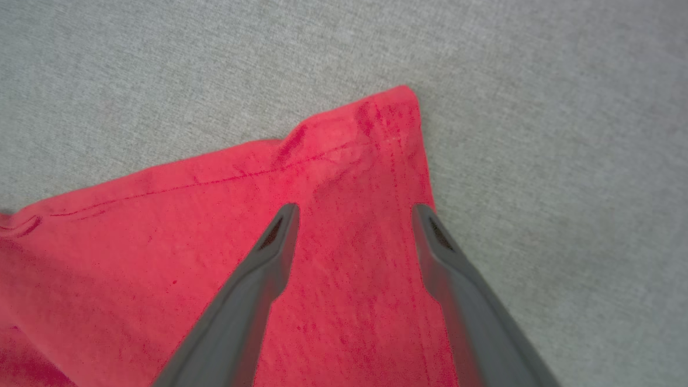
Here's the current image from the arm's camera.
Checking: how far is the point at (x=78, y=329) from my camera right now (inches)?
5.8
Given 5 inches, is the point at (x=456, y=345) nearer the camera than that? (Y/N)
Y
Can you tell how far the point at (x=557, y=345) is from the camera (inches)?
6.1
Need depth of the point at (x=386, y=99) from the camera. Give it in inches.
5.4
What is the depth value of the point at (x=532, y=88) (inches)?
5.6
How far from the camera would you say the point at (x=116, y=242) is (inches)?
6.0
